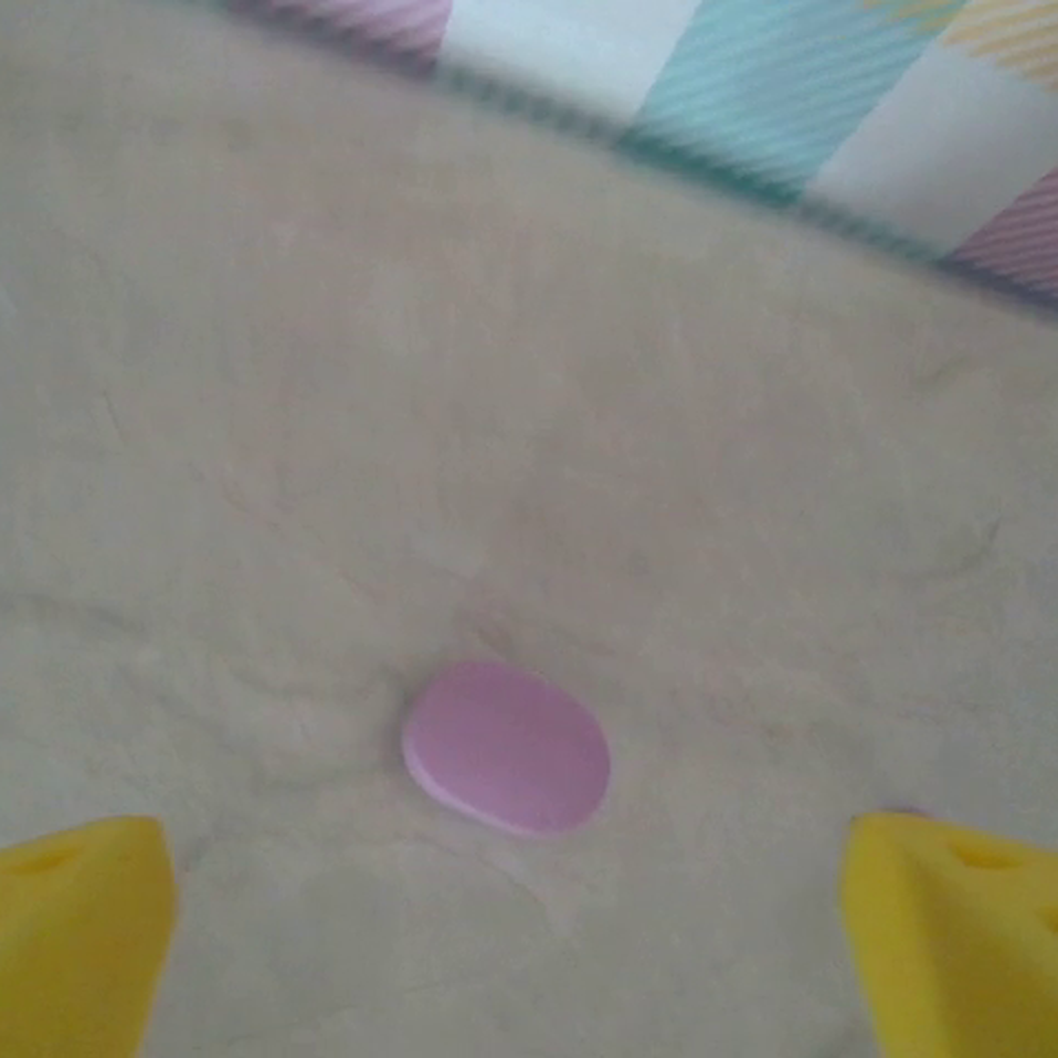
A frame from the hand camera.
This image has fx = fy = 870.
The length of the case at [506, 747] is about 59 millimeters.
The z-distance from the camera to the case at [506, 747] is 240 millimeters.
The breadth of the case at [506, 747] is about 42 millimeters.
